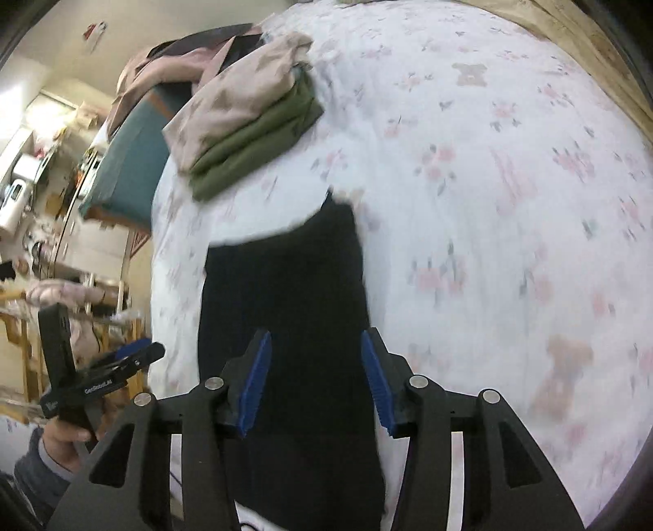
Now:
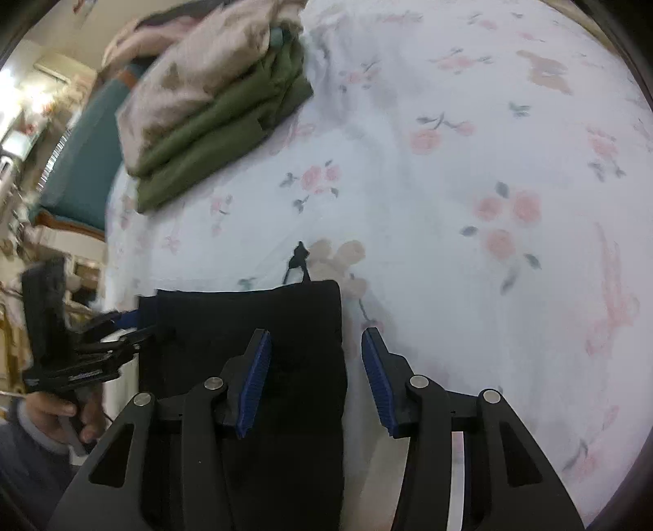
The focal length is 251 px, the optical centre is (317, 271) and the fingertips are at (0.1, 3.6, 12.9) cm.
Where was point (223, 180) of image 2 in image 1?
[269, 169]
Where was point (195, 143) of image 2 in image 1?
[246, 146]
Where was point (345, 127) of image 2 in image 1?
[346, 131]
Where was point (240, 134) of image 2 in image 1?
[280, 139]
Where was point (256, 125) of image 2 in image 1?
[290, 133]
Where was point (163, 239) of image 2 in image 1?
[219, 216]
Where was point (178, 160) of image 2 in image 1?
[232, 158]
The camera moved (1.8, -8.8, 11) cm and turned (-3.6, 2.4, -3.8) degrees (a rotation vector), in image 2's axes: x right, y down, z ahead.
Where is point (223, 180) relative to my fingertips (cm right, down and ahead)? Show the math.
Match in image 1: (269, 169)
Lens distortion: too large to triangulate
Depth by eye ≈ 23.2 cm
Right of the camera ≈ -9.6 cm
Down from the camera ≈ -9.3 cm
Offset = (right, down, depth) - fingertips = (-9.6, -9.3, 23.2) - (0.1, 3.6, 12.9) = (-9.7, -12.9, 10.3) cm
Would the fingertips close on that exact spot? no
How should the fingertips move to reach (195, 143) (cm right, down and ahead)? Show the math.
Match in image 1: (246, 146)
Lens distortion: too large to triangulate
Depth by eye ≈ 22.5 cm
Right of the camera ≈ -13.4 cm
Down from the camera ≈ -14.0 cm
Offset = (right, down, depth) - fingertips = (-13.4, -14.0, 22.5) - (0.1, 3.6, 12.9) = (-13.5, -17.6, 9.6) cm
Would the fingertips close on that exact spot? no
